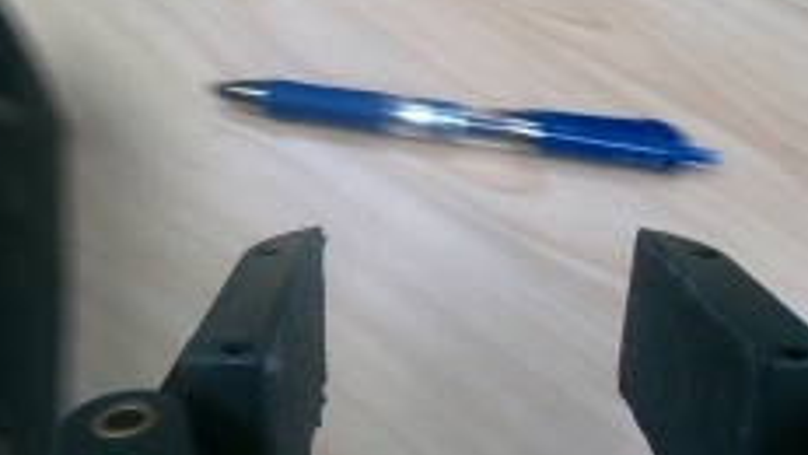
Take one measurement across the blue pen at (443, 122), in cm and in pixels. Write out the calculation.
Physical size ≈ 14.4 cm
Edge pixels: (224, 99), (711, 151)
Apparent size = √((711 − 224)² + (151 − 99)²) = 490 px
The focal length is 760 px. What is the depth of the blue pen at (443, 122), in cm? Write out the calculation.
Distance = focal length × physical size / apparent size = 760 × 14.4 / 490 = 22.3 cm
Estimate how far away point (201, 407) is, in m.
0.072
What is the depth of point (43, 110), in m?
0.190
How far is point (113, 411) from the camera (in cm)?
7.0
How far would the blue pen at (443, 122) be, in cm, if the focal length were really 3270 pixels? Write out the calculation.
Distance = focal length × physical size / apparent size = 3270 × 14.4 / 490 = 96.1 cm
